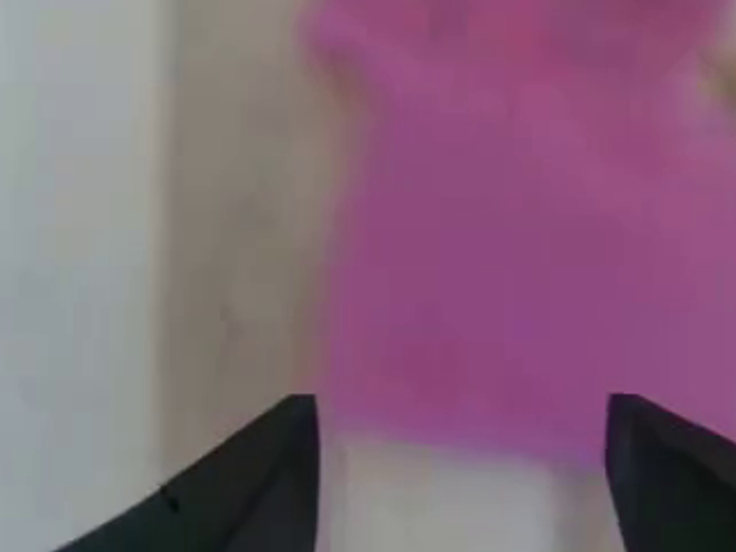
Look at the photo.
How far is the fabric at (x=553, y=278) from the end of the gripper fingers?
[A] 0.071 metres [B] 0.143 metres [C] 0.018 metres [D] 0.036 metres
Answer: [A]
